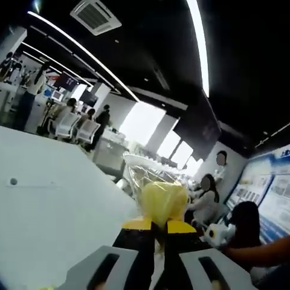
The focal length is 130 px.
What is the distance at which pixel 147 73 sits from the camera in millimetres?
3265

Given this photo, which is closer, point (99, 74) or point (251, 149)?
point (251, 149)

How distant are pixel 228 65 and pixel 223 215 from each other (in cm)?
226.3

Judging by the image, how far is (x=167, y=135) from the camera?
465.2 cm

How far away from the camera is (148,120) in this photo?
5.066 metres

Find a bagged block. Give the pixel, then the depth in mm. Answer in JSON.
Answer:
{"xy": [162, 199], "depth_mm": 113}

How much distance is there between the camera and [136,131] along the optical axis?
5.104 metres

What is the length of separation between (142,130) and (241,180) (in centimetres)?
392.9

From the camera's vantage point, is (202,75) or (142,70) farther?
(142,70)

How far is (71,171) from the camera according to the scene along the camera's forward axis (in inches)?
25.91

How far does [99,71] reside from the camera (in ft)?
14.596

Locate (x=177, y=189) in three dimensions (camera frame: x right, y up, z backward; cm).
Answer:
(3.2, -4.5, -12.0)

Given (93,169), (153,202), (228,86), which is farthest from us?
(228,86)

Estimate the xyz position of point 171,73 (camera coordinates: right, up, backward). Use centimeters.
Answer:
(58.7, 177.1, -273.7)

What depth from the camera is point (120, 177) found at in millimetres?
1476

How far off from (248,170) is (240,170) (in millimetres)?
446

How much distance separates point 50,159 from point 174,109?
4.543 meters

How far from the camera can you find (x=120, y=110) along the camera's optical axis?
5.596 metres
